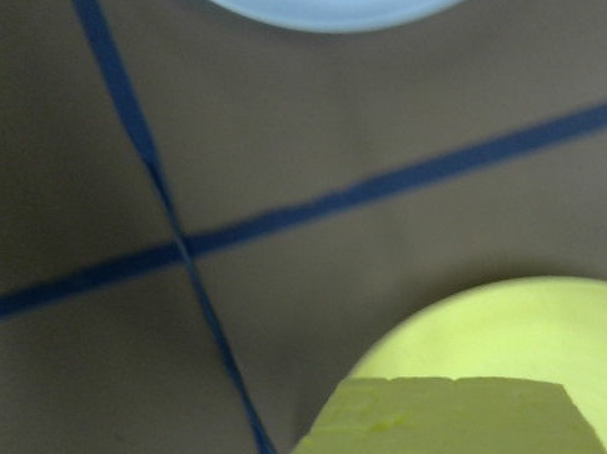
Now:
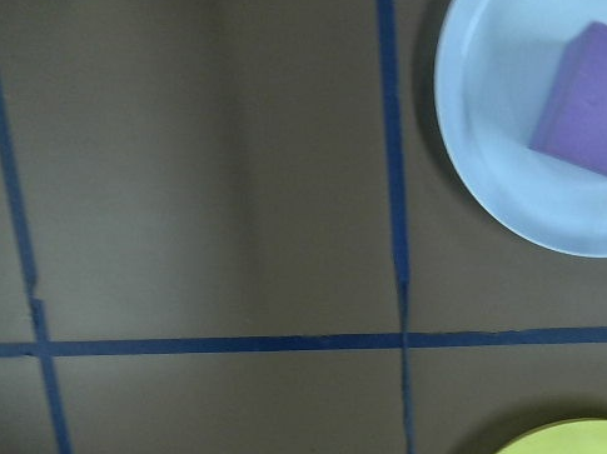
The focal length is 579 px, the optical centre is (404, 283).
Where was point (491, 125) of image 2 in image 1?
out of view
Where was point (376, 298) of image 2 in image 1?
[120, 196]
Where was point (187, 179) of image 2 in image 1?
out of view
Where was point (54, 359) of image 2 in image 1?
out of view
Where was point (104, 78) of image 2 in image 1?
out of view
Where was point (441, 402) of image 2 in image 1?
[269, 326]
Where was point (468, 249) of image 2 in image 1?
[220, 77]
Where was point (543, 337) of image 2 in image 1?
[381, 186]
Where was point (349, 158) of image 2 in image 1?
out of view
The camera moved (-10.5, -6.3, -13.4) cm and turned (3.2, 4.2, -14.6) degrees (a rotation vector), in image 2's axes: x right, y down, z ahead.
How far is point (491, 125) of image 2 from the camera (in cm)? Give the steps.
In image 1: out of view, so can't triangulate
Depth by eye ≈ 33.2 cm
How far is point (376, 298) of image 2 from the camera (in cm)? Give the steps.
In image 1: (120, 196)
Lens distortion: small
Corrected for the turn = (120, 196) rotated by (-3.2, -4.2, 14.6) degrees = (97, 150)
Parallax in x = 97 − 376 = -279 px
Pixels from centre = 97 − 404 = -307 px
Depth = (focal length × move right − pixels from centre × move ahead) / parallax = (579 × (-10.5) − (-307) × (-13.4)) / (-279) = (-6079.5 − 4113.8) / (-279) = -10193.3 / (-279) = 36.5 cm
